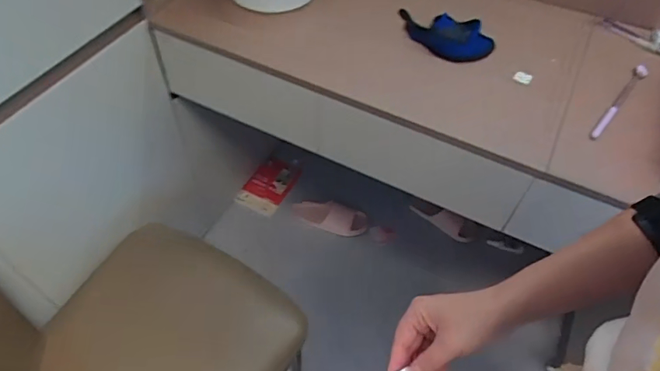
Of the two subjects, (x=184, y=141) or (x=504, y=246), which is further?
(x=504, y=246)

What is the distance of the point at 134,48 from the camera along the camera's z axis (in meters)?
0.938

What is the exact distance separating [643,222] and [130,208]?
132.8 centimetres

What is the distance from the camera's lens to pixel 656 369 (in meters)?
0.222

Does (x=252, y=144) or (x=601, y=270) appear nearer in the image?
(x=601, y=270)

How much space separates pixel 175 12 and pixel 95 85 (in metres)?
0.272

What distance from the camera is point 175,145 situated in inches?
49.42

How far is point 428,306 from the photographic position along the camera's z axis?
1.443ft

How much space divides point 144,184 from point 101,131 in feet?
0.751

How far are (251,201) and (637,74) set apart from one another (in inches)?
46.02

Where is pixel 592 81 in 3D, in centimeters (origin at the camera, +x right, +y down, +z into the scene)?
(49.8, -19.8, 89.4)

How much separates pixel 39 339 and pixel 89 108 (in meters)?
0.547

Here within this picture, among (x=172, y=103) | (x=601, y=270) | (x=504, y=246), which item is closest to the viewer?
(x=601, y=270)

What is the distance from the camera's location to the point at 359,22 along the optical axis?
3.293ft

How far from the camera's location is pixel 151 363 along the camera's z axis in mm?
886

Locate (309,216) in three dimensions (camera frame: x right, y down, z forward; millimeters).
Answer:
(-72, 108, 1599)

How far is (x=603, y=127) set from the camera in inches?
31.06

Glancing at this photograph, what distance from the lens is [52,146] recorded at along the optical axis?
1172mm

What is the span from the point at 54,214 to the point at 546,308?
1.333 m

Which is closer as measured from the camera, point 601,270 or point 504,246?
point 601,270

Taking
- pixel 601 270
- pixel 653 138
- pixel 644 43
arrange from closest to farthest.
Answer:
pixel 601 270 < pixel 653 138 < pixel 644 43

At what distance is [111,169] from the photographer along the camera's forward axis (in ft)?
4.195

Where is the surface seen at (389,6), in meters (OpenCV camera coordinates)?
(0.130, -0.392, 1.022)
